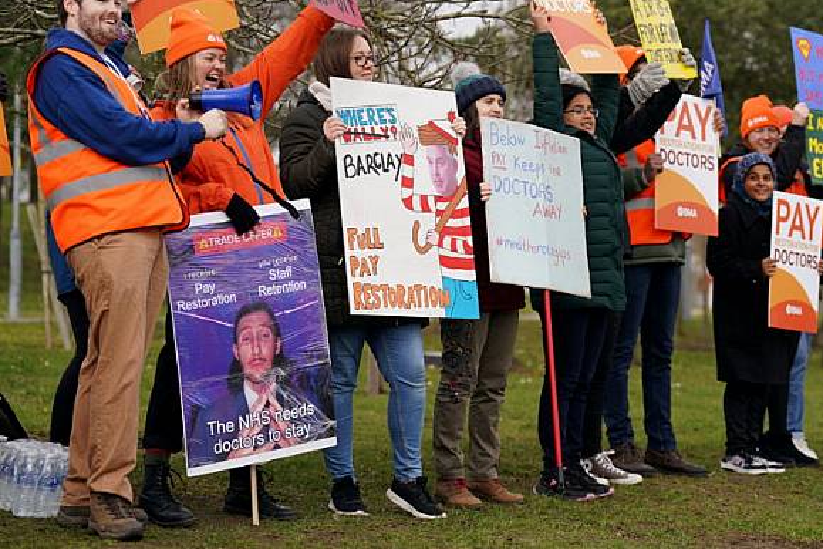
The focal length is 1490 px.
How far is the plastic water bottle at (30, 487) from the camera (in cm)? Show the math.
Opposite edges: (28, 448), (28, 517)
Actual size ≈ 28.7 cm
Apparent size = 517 - 448 = 69 px
Distance = focal length * actual size / apparent size = 1490 * 28.7 / 69 = 619.8 cm
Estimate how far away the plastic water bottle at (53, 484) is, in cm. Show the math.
Opposite edges: (56, 443), (49, 517)
Actual size ≈ 30.8 cm
Apparent size = sqrt((56 - 49)^2 + (517 - 443)^2) = 74 px
Distance = focal length * actual size / apparent size = 1490 * 30.8 / 74 = 620.2 cm
